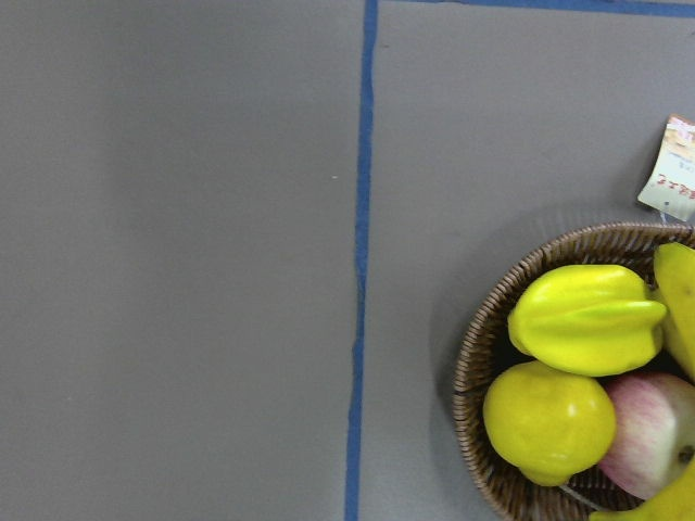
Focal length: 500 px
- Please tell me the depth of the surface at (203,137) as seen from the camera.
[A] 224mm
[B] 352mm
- [B]
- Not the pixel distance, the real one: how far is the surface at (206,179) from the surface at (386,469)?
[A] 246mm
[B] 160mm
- [A]
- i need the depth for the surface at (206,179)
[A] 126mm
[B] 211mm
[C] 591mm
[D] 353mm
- [D]
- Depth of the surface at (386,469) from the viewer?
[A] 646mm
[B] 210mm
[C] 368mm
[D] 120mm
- [C]
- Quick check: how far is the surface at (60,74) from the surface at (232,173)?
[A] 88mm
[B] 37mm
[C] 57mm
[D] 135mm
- [D]
